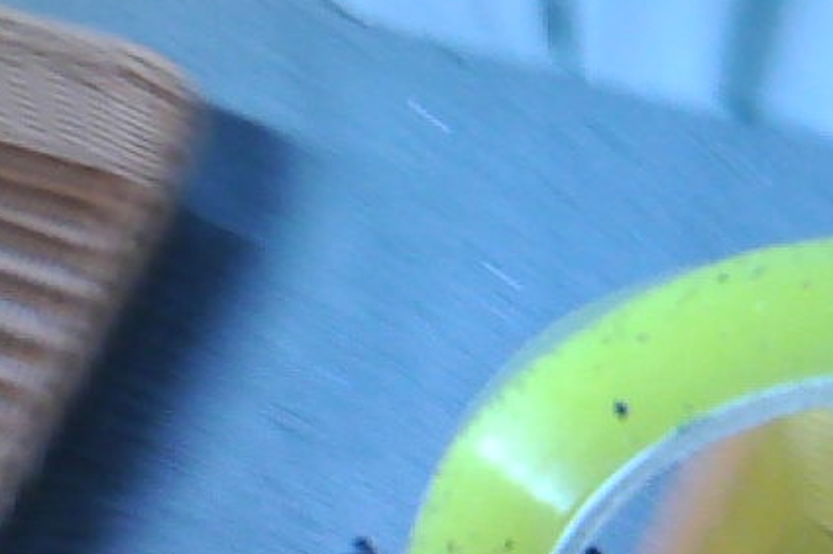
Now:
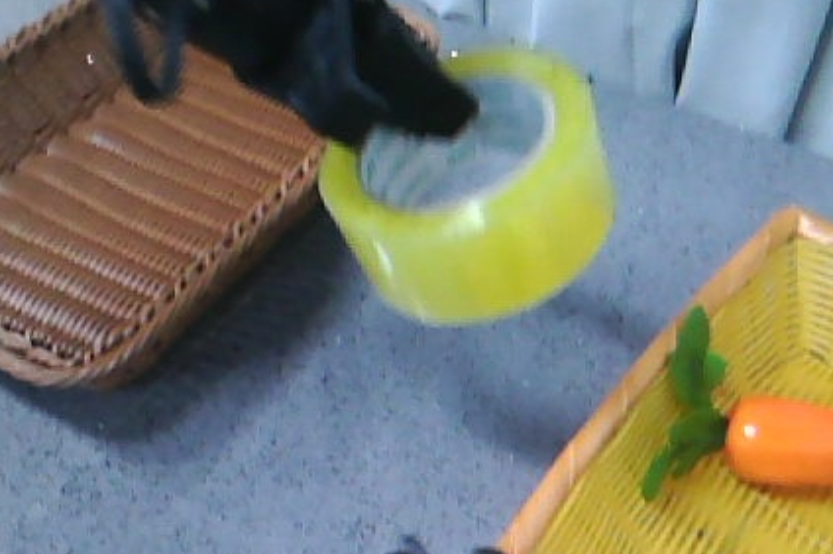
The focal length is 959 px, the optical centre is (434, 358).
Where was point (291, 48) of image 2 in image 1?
moved
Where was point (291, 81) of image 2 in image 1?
moved
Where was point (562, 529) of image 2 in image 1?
out of view
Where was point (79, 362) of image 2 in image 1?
out of view
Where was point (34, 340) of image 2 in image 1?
out of view
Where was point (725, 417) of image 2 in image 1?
out of view
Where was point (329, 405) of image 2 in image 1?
out of view
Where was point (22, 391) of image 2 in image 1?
out of view
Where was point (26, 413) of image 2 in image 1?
out of view
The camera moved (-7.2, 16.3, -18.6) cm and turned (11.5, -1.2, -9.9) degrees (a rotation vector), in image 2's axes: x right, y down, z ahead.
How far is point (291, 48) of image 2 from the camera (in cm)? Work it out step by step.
Match in image 1: it moved, so can't triangulate
Depth ~ 33.2 cm
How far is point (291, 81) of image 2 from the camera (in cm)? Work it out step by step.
Match in image 1: it moved, so can't triangulate
Depth ~ 32.8 cm
